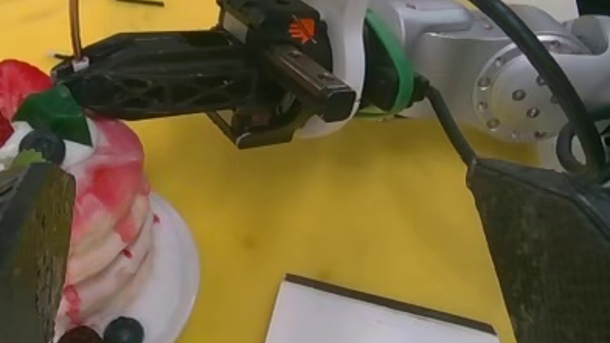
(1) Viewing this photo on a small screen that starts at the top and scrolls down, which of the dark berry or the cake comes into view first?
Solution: the cake
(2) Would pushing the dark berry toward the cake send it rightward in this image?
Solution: no
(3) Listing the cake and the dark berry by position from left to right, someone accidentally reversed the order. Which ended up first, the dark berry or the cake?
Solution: the dark berry
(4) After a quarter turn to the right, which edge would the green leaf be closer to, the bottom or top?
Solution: top
